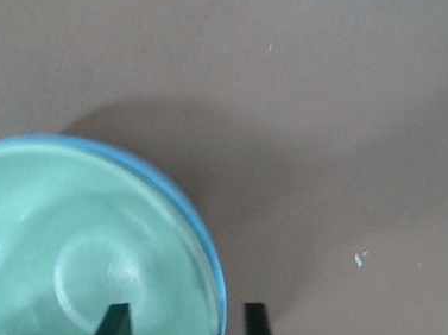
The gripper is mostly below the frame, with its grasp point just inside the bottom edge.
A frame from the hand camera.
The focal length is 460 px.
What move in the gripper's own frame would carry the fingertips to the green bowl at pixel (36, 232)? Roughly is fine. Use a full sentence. The move that takes the tool tip to the green bowl at pixel (36, 232), in its own frame, is 69mm to the left, 23mm up and 43mm forward.
